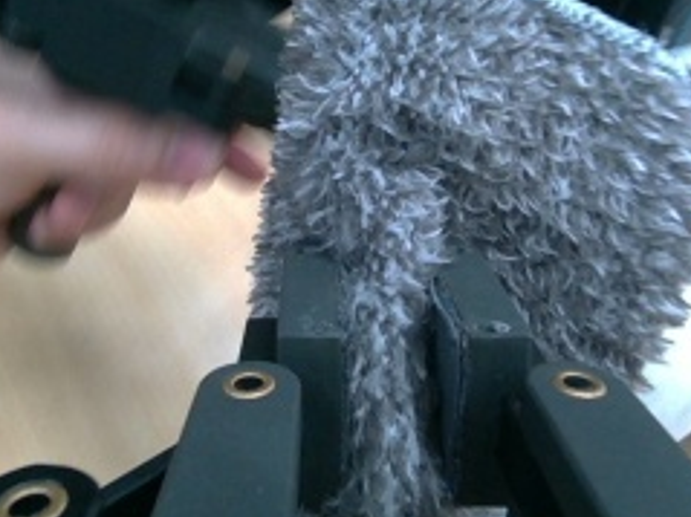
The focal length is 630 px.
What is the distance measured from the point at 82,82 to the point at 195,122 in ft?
0.099

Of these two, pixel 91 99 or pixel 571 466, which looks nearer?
pixel 571 466

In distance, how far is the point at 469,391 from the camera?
78 millimetres

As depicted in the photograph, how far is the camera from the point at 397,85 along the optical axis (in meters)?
0.094

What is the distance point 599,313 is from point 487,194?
28 mm

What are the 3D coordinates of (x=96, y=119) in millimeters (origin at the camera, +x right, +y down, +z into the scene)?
(-68, -38, 170)

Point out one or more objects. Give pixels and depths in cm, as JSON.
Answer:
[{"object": "fuzzy grey cloth", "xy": [495, 148], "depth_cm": 10.0}]

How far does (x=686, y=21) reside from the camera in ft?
4.591

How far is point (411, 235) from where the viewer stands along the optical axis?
3.62 inches

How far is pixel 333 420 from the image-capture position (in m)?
0.078

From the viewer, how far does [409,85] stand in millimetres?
95

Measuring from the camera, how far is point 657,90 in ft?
0.334

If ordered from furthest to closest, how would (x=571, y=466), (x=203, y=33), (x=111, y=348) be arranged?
(x=111, y=348) → (x=203, y=33) → (x=571, y=466)

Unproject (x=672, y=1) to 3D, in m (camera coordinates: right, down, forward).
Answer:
(0.670, -0.529, 1.295)

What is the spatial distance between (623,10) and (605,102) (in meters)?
1.410

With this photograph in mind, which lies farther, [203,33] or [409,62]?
[203,33]

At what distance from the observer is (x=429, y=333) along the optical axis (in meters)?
0.089

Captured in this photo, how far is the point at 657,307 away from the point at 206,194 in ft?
0.929
